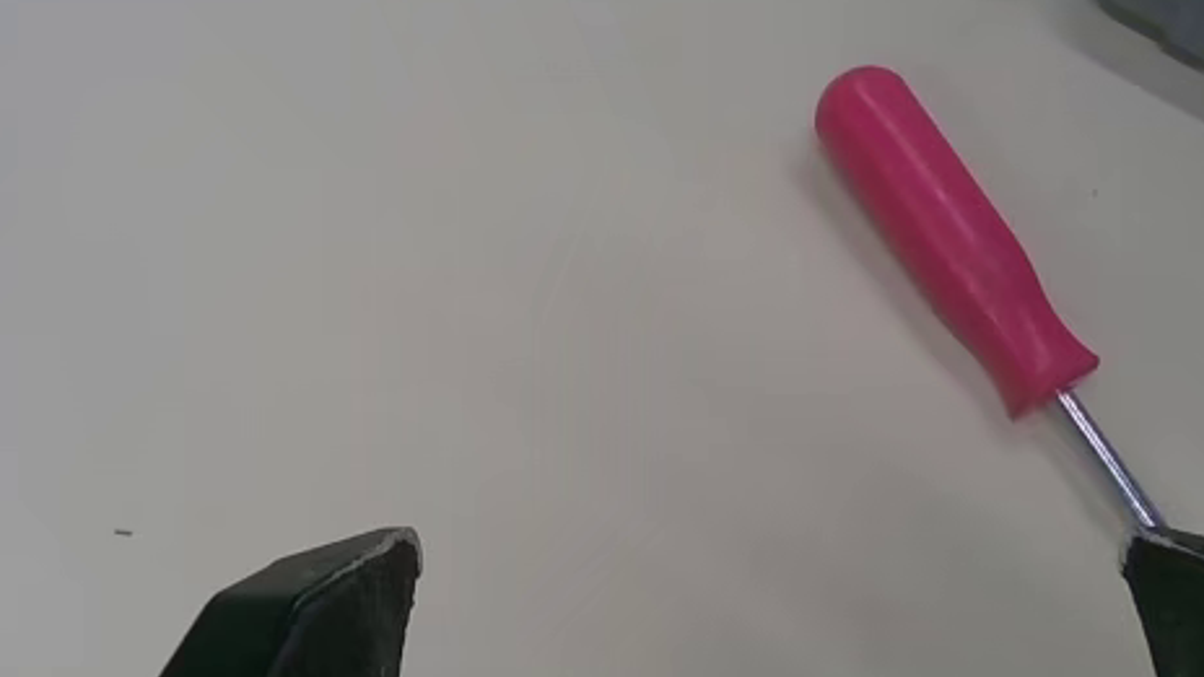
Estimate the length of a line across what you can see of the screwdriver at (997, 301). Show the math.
True size ≈ 2.0 cm
Edges: (953, 333), (1036, 275)
Size in the image = √((1036 − 953)² + (333 − 275)²) = 101 px
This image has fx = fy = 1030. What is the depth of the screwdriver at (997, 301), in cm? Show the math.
Depth = focal length × true size ÷ size in the image = 1030 × 2.0 ÷ 101 = 20.4 cm
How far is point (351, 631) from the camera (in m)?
0.082
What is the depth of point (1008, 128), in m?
0.239
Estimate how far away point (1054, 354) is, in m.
0.208
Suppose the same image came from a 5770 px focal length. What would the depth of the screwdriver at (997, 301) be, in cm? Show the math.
Depth = focal length × true size ÷ size in the image = 5770 × 2.0 ÷ 101 = 114.3 cm
